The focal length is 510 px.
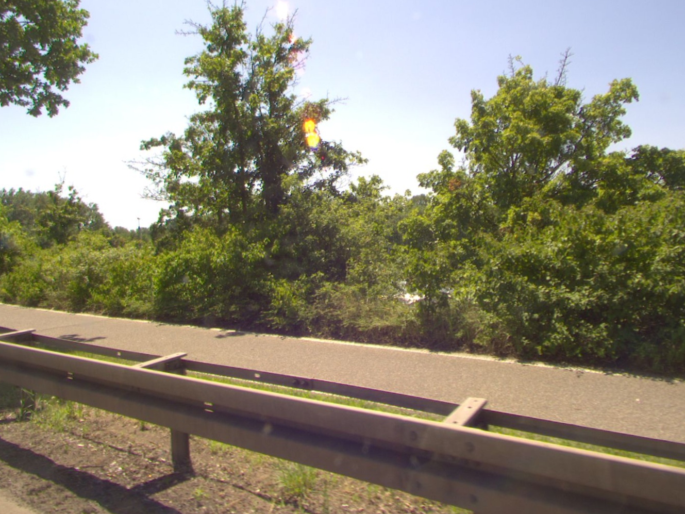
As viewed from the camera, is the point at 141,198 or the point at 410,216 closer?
the point at 410,216

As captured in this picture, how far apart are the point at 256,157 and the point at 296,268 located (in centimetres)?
350

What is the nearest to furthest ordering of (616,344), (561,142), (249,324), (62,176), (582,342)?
(616,344)
(582,342)
(561,142)
(249,324)
(62,176)

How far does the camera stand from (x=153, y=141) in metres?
17.2

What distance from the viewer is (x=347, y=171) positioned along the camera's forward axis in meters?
10.7

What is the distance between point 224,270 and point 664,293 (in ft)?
20.4

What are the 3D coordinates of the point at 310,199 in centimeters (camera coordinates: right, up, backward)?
(-57, 98, -891)

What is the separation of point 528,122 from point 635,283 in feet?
9.63

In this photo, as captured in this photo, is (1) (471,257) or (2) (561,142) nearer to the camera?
(2) (561,142)

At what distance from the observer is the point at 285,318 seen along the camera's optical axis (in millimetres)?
7442

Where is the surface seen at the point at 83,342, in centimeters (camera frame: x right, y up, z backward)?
(-381, -120, -744)

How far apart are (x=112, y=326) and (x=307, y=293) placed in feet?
11.9

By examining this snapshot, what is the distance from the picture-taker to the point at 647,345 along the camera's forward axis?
5068mm

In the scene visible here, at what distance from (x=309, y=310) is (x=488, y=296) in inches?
102

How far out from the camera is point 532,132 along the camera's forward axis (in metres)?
7.28

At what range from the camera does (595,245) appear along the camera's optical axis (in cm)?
569

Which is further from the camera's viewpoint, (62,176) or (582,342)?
(62,176)

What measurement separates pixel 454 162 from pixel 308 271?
9.67 feet

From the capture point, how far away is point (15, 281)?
1304cm

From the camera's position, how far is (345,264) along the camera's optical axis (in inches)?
362

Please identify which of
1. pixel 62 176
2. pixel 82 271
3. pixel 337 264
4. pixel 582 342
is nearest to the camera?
pixel 582 342

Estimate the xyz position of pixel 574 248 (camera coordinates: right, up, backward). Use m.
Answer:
(2.57, 0.09, -5.61)

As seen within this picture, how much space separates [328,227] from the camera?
8374mm
